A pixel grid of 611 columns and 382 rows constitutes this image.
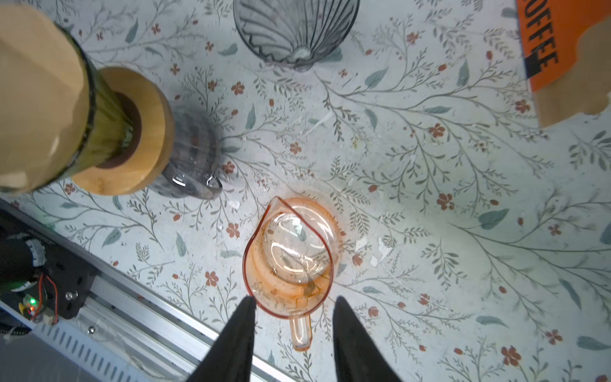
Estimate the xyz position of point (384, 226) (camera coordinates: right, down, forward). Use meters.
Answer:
(0.104, 0.044, 0.248)

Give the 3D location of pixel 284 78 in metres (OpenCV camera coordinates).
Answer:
(-0.013, -0.127, 0.270)

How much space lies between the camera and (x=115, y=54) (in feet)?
0.99

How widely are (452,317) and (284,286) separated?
0.619ft

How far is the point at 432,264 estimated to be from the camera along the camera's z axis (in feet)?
0.79

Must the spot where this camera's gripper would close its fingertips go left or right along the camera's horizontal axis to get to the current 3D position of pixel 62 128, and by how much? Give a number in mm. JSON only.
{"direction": "left", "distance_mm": 117}

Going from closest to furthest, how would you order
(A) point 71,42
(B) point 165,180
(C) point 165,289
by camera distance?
(A) point 71,42 → (B) point 165,180 → (C) point 165,289

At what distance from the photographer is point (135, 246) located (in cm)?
28.6

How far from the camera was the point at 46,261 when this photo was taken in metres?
0.29

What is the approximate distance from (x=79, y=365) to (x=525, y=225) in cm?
57.1

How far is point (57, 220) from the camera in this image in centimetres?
30.2

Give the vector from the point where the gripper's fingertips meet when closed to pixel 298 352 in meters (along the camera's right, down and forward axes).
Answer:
(0.006, 0.134, 0.159)

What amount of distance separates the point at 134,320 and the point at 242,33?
0.35 meters

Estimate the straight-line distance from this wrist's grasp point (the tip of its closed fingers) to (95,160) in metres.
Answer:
0.16

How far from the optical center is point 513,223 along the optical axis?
231mm

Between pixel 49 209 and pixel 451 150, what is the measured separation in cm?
53.4

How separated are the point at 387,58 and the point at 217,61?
0.21 metres

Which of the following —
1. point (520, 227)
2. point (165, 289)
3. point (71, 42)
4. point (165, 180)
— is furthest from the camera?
point (165, 289)

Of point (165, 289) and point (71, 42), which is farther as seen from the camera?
point (165, 289)

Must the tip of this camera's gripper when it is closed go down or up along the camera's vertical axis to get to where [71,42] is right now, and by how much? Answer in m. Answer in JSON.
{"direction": "up", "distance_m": 0.124}

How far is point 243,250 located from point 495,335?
0.29m

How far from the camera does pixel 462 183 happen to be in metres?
0.24

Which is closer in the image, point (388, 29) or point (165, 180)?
point (165, 180)

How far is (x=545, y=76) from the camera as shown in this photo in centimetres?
21.8

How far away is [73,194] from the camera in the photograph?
30.1cm

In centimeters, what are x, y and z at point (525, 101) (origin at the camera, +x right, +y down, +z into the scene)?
(25.3, -8.7, 23.4)

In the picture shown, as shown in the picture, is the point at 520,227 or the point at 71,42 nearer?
the point at 71,42
